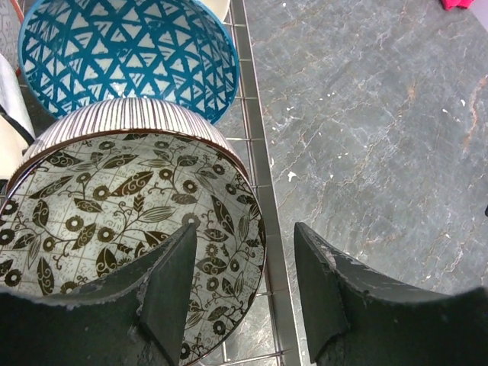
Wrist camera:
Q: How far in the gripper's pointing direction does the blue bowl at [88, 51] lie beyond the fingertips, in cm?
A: 10.1 cm
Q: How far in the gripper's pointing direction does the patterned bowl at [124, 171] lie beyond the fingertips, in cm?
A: 1.7 cm
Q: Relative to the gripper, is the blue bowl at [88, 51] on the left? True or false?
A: true
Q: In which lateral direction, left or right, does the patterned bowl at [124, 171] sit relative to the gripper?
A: left
